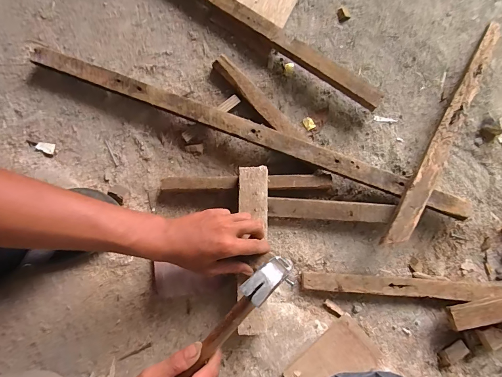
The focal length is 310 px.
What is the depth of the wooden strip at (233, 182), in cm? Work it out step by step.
Edge pixels: (161, 184), (332, 181)
True span: about 28.9 cm
Apparent span = sqrt((332 - 161)^2 + (184 - 181)^2) = 171 px
Depth = focal length * true span / apparent span = 310 * 28.9 / 171 = 52.4 cm
